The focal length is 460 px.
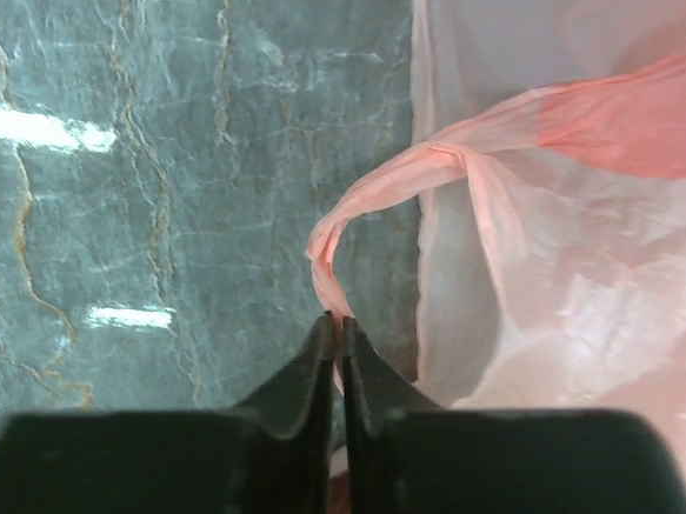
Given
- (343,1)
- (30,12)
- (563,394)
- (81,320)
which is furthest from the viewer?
(563,394)

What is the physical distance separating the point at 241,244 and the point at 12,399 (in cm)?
10.7

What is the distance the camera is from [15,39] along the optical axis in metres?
0.128

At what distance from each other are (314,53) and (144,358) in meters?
0.134

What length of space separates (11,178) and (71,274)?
3.7 cm

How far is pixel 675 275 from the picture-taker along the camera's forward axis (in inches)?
8.60

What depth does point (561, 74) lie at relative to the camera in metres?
0.176

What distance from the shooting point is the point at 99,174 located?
15.0 cm

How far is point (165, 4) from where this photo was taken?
13.5 centimetres

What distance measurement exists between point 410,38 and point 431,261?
9.3 cm

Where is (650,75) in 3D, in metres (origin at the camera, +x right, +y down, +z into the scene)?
(0.117, -0.069, 0.174)

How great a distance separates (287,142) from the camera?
0.539 ft

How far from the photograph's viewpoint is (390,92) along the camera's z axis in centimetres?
16.8

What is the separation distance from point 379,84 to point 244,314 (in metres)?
0.105

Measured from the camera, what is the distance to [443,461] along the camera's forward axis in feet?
0.103

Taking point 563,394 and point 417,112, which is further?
point 563,394

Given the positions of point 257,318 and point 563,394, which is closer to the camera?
point 257,318

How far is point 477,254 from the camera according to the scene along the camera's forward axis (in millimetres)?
205

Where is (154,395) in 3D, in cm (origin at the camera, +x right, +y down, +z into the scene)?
(-8.0, 5.9, 19.5)

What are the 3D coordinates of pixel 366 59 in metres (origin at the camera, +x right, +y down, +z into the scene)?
(0.008, -0.068, 0.160)

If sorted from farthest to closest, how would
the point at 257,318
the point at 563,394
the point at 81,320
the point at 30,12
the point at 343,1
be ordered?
1. the point at 563,394
2. the point at 257,318
3. the point at 81,320
4. the point at 343,1
5. the point at 30,12

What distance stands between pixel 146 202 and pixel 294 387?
0.332 feet

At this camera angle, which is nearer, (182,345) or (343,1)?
(343,1)
